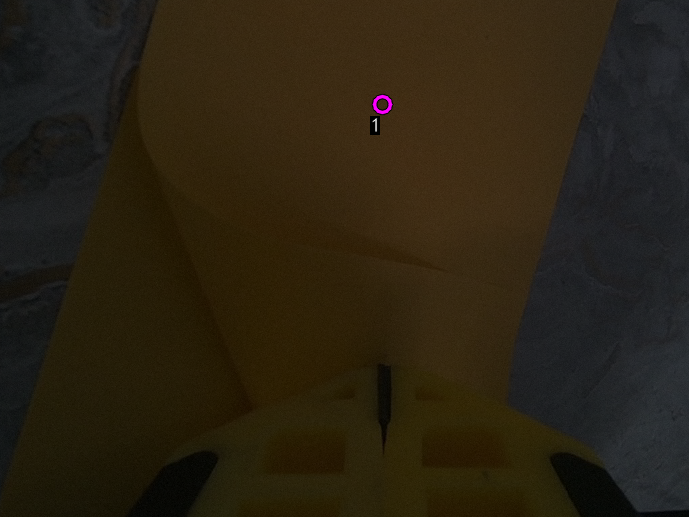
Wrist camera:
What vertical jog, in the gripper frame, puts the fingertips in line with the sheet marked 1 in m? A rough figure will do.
Up by 0.05m
